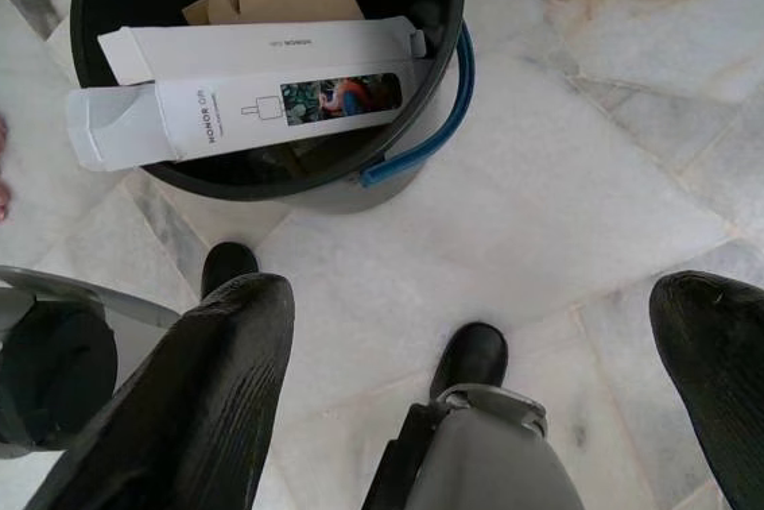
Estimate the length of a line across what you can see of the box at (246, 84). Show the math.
Real span ≈ 10.4 cm
Edges: (244, 25), (249, 149)
Apparent span = √((249 − 244)² + (149 − 25)²) = 124 px
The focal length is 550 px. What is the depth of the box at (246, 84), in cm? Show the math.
Distance = focal length × real span ÷ apparent span = 550 × 10.4 ÷ 124 = 46.1 cm
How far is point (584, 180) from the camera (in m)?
0.61
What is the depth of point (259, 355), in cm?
8.2
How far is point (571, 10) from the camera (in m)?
0.62
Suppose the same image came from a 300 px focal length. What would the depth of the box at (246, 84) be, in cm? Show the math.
Distance = focal length × real span ÷ apparent span = 300 × 10.4 ÷ 124 = 25.2 cm
